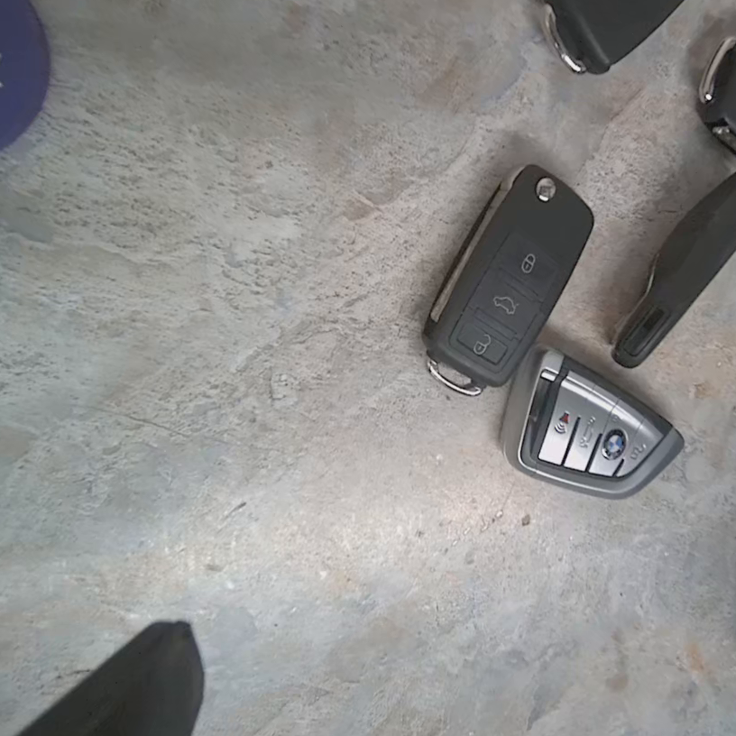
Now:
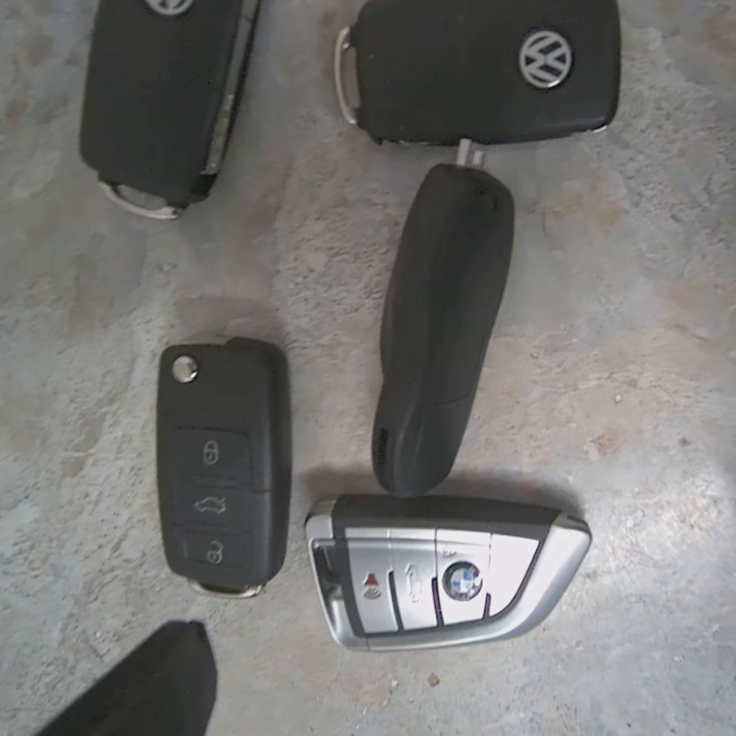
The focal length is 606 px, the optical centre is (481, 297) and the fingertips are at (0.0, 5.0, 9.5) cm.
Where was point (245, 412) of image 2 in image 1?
[570, 247]
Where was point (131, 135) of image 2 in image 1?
out of view
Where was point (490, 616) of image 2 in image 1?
[615, 476]
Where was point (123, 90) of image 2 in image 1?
out of view
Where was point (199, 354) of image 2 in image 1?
[559, 185]
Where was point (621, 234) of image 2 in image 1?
out of view
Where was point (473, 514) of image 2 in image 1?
[633, 400]
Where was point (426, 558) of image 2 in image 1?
[604, 418]
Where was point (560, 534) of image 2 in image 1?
[672, 439]
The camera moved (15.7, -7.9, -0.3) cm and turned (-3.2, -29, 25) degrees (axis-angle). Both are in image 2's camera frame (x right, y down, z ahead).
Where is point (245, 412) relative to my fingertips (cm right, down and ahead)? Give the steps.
Match in image 1: (570, 247)
Lens distortion: small
Without the rotation = (570, 247) rotated by (3.2, 29, -25) degrees = (884, 80)
Disparity in x = 884 − 245 = 639 px
Pixels from centre = 884 − 481 = 403 px
Depth = (focal length × move right − pixels from centre × move ahead) / disparity = (606 × 15.7 − 403 × (-0.3)) / 639 = (9514.2 − (-120.9)) / 639 = 9635.1 / 639 = 15.1 cm
Right of the camera ≈ -5.9 cm
Down from the camera ≈ 2.7 cm
Offset = (right, down, depth) − fingertips = (-5.9, 2.7, 15.1) − (0.0, 5.0, 9.5) = (-5.9, -2.3, 5.6) cm
Would the fingertips close on that exact spot? no
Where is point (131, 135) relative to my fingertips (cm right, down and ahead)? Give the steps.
Match in image 1: out of view, so can't triangulate
Depth by eye ≈ 14.4 cm
Right of the camera ≈ -8.3 cm
Down from the camera ≈ -3.6 cm
Offset = (right, down, depth) − fingertips = (-8.3, -3.6, 14.4) − (0.0, 5.0, 9.5) = (-8.3, -8.6, 4.9) cm
Would the fingertips close on that exact spot? no
